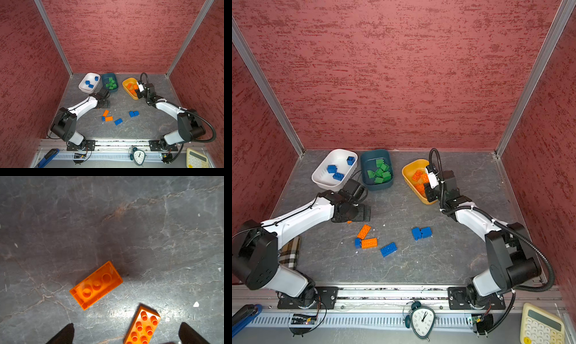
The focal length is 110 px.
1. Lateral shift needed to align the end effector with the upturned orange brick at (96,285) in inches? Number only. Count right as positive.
-1.5
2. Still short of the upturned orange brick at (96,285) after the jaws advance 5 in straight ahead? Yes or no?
No
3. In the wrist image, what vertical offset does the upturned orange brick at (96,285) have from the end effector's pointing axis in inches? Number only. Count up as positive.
+0.2
